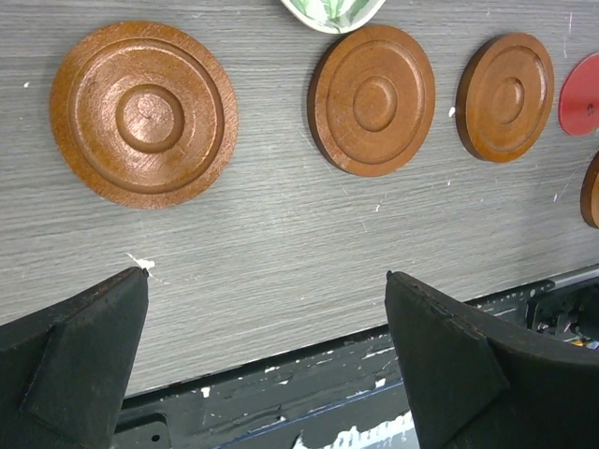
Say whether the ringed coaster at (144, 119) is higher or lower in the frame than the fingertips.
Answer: higher
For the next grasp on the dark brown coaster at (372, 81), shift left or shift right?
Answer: right
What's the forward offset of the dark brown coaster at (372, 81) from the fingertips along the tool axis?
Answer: roughly 19.3 cm
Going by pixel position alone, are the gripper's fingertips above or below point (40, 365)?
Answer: above
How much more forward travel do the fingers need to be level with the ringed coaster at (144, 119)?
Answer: roughly 12.4 cm
